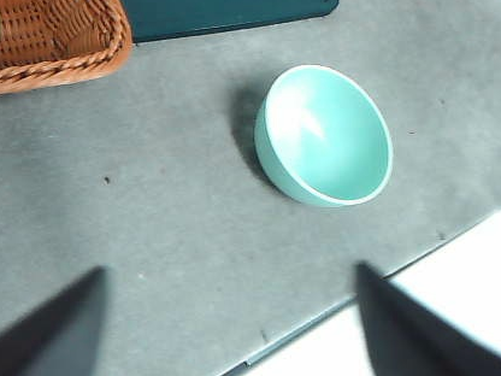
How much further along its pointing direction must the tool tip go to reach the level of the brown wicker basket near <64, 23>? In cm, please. 30
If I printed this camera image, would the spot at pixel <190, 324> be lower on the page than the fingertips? yes
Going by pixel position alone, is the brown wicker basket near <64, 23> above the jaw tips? yes
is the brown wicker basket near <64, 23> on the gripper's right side no
